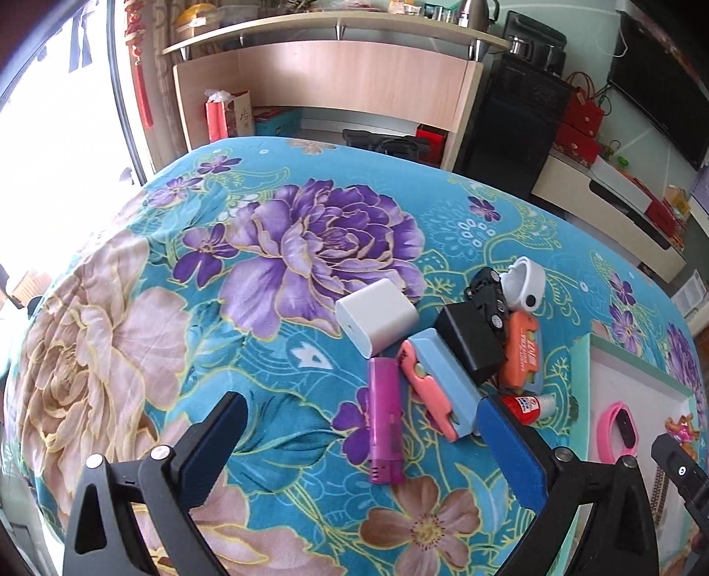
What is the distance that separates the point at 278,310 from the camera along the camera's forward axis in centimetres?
20.1

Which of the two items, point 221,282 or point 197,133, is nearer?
point 221,282

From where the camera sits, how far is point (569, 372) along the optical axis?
183 millimetres

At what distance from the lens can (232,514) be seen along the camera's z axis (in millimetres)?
108

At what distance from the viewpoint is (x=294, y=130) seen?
1458mm

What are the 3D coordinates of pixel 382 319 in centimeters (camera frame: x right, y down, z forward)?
(1.8, 2.0, 17.5)

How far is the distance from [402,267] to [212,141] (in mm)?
1338

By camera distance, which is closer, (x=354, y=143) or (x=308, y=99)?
(x=354, y=143)

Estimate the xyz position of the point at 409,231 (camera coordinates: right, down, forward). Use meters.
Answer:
(0.054, -0.056, 0.268)

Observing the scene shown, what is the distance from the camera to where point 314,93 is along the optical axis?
3.843 ft

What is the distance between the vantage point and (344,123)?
56.62 inches

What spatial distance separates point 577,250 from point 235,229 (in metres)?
0.42

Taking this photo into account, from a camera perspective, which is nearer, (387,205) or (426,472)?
(426,472)

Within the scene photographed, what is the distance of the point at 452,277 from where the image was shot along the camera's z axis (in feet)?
0.77

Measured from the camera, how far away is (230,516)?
4.18 inches

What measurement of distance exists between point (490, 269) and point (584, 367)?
0.12 m

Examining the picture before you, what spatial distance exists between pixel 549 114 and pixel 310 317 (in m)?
1.23
